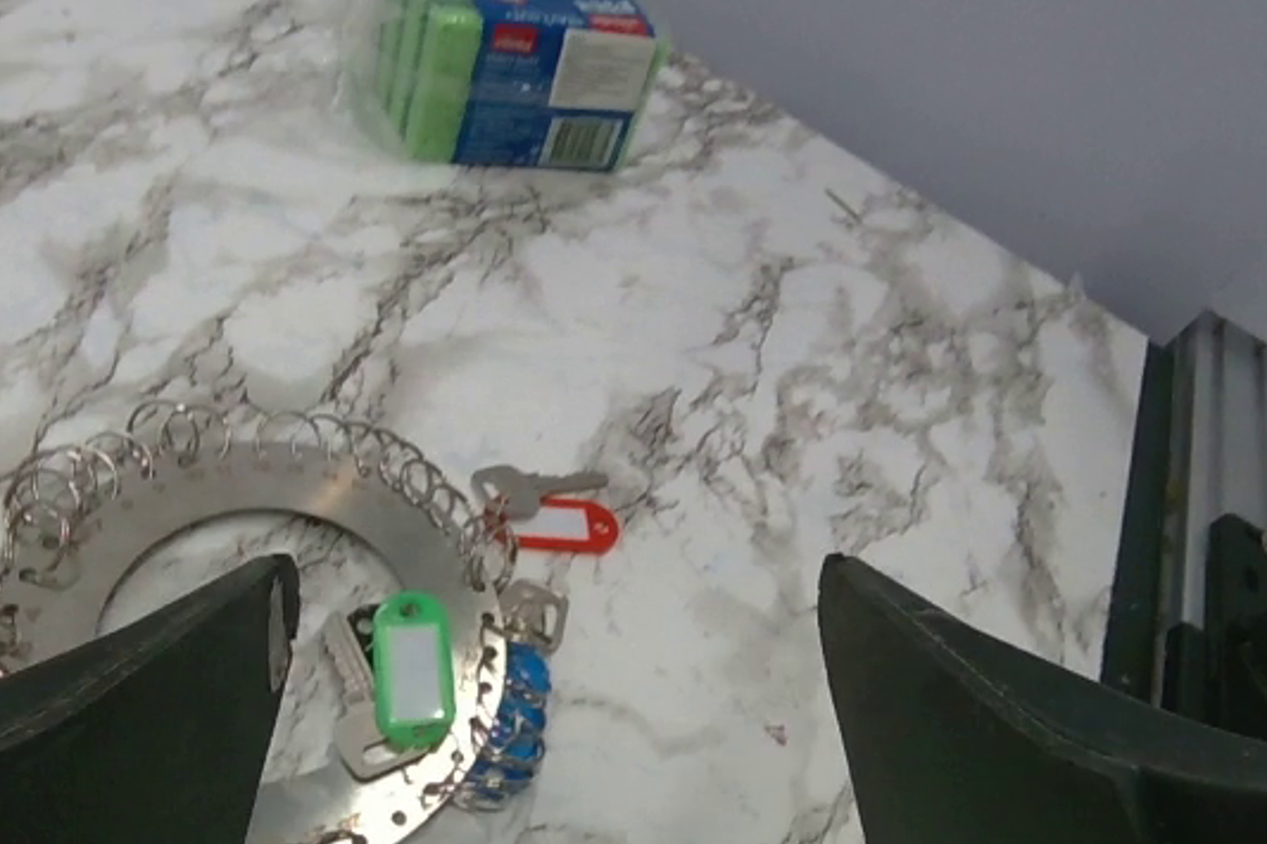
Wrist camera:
Input: Is the green key tag more than 1.5 inches in width?
Options: No | Yes
Output: No
Input: In which direction, left or right, would the green key tag need to slide to be horizontally centred in this wrist-camera image?
Options: left | right
Output: right
